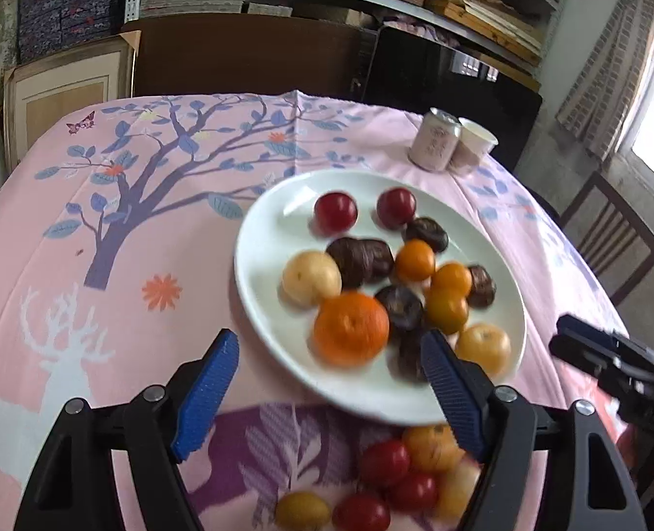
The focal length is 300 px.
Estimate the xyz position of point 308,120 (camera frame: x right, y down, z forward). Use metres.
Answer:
(-0.031, -0.238, 0.453)

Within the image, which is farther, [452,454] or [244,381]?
[244,381]

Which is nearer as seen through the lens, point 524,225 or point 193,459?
point 193,459

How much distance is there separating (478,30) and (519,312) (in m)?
1.30

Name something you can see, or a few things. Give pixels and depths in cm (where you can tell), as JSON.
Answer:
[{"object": "brown panel", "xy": [246, 58], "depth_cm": 85.4}, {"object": "dark wooden chair", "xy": [612, 237]}, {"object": "round table", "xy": [89, 278], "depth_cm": 18.8}]

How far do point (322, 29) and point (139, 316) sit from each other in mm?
1110

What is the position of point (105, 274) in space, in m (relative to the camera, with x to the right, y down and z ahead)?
(-0.181, 0.009, 0.196)

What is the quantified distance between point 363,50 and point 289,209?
1.02 metres

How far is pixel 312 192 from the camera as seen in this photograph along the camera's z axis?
28.5 cm

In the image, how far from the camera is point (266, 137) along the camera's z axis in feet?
1.28

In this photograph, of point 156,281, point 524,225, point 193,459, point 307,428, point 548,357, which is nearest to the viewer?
point 193,459

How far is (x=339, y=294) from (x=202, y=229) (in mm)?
140

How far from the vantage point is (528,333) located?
0.832 feet

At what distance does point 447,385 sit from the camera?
89 millimetres

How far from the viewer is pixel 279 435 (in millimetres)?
162

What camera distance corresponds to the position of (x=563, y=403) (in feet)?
0.66

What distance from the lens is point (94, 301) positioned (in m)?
0.18

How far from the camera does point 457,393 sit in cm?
8.0
